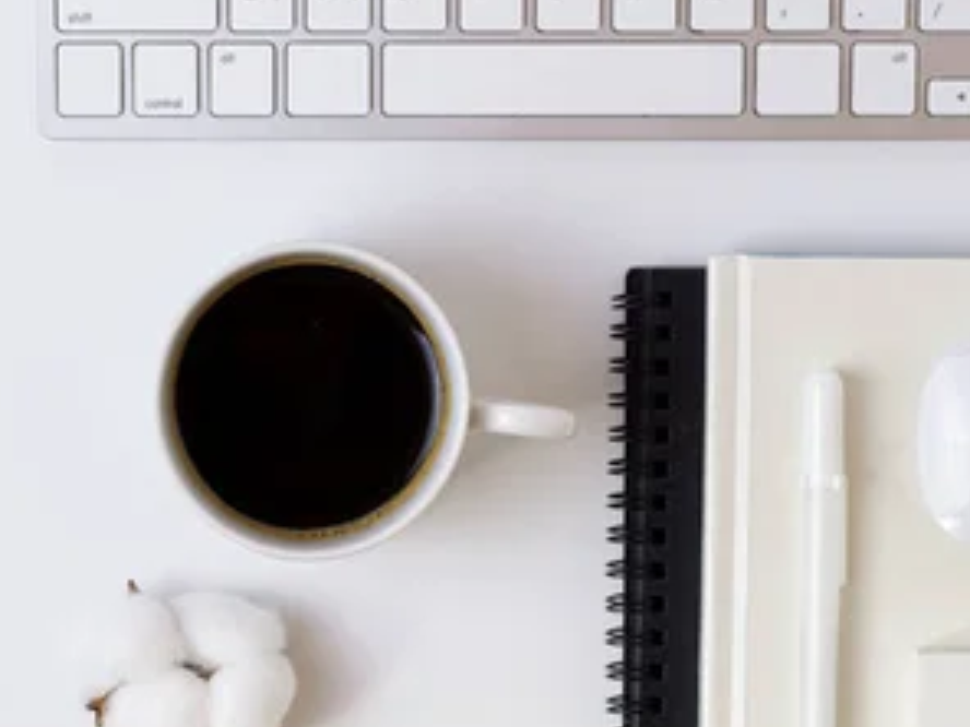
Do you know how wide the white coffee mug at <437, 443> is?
10 centimetres
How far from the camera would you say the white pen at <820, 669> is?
57 centimetres
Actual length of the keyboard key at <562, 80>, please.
9 centimetres
